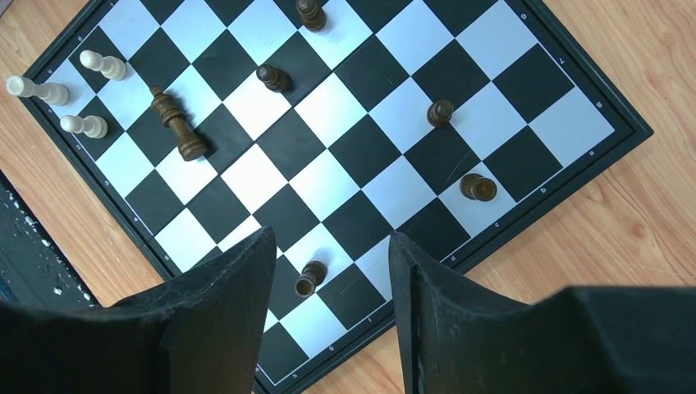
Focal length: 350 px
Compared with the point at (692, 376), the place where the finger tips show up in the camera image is higher.
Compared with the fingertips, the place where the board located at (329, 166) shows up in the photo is higher.
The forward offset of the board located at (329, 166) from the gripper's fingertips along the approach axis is 8.5 cm.
